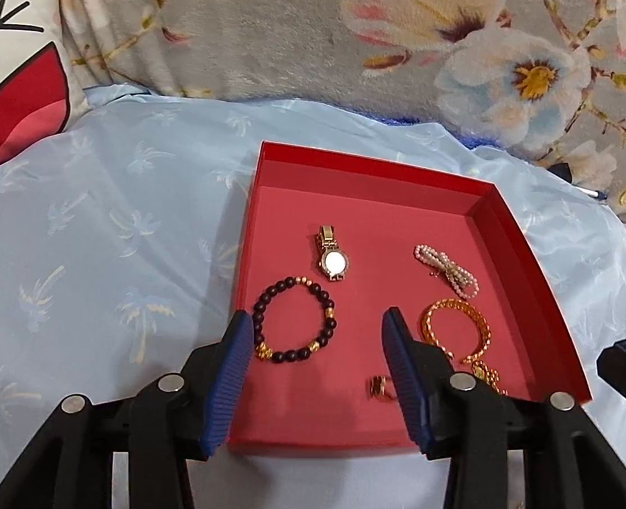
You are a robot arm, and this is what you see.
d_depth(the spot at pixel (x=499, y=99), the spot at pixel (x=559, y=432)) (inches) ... 12.7
